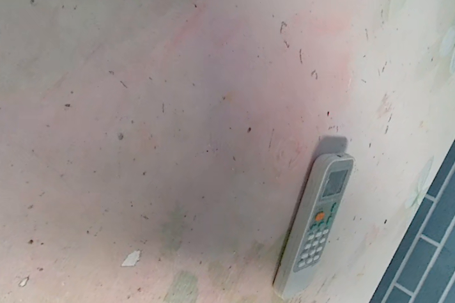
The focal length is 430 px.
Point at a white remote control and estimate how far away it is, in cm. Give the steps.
Position in the image: (333, 165)
Edge pixels: (288, 298), (336, 154)
Size in pixels = √((336 - 288)² + (298 - 154)²) = 152 px
Actual size ≈ 13.9 cm
Depth = focal length · actual size / size in pixels = 430 · 13.9 / 152 = 39.3 cm
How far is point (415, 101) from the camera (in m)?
0.494
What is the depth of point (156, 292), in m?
0.285
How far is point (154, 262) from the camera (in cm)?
27.0
